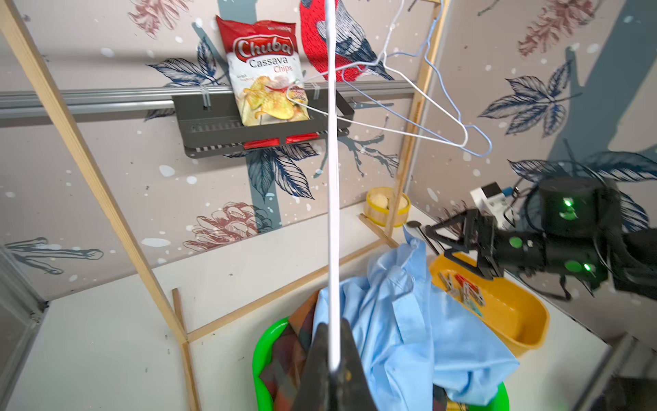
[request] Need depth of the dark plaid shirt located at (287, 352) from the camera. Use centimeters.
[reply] About 38.4 centimeters.
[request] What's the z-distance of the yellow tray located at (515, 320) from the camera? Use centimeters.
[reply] About 56.1 centimeters.
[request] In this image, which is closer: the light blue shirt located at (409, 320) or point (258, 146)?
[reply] The light blue shirt located at (409, 320).
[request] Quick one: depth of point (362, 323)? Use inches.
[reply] About 14.4 inches.
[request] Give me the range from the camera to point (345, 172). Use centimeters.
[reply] About 91.6 centimeters.
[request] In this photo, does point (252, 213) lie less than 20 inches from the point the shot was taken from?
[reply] No.
